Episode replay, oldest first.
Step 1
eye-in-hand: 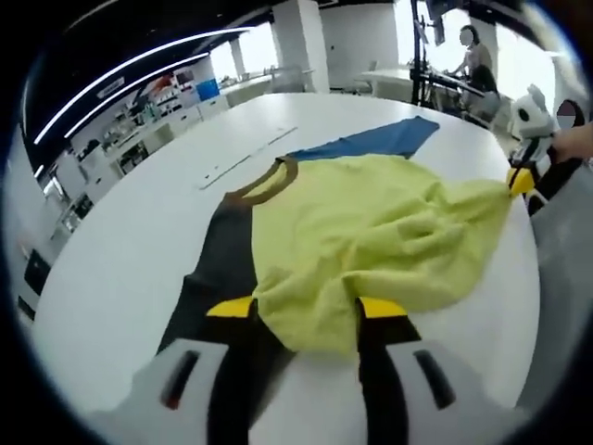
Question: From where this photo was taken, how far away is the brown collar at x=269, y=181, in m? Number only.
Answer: 0.301

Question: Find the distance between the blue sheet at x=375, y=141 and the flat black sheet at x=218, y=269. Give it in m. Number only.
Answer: 0.364

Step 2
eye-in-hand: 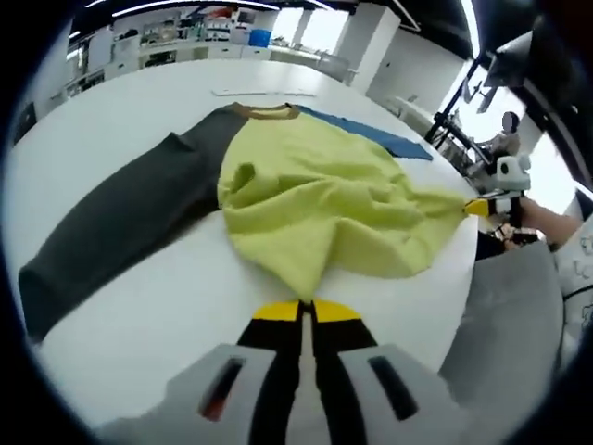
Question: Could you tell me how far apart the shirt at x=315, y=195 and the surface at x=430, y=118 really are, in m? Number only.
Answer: 2.749

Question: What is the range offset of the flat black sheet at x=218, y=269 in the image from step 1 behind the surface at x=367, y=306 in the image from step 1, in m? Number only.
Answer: 0.097

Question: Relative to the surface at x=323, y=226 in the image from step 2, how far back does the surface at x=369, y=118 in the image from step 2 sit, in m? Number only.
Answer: 0.365

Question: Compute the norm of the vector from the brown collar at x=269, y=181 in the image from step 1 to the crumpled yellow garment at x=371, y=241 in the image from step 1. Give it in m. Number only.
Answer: 0.191

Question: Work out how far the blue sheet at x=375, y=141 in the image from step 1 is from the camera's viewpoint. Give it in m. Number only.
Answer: 0.362

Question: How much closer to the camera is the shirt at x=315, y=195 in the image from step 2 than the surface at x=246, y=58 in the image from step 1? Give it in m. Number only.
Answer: 3.974

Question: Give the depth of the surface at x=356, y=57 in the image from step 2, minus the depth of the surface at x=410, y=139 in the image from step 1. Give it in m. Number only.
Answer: 2.628

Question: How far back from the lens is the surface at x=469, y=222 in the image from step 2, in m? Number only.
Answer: 0.354

